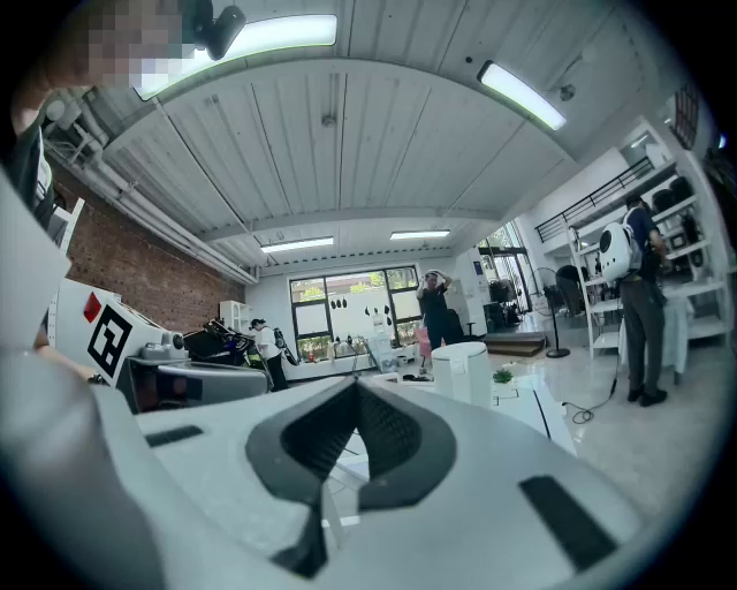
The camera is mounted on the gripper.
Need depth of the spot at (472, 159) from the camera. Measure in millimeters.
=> around 1678 mm
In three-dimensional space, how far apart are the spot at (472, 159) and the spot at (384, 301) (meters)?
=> around 3.548 m
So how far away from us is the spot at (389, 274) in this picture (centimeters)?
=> around 461.1 cm
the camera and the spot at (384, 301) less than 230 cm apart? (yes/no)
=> no
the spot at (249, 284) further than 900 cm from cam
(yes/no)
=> no
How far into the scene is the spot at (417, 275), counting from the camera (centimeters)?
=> around 453.7 cm
